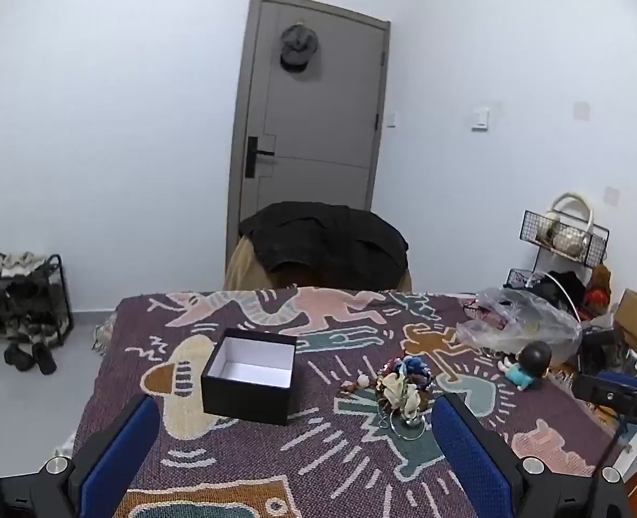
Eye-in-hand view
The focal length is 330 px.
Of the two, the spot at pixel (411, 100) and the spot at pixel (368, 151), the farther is the spot at pixel (368, 151).
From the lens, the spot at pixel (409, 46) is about 1.55 m away.
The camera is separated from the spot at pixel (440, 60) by 1.34 m.
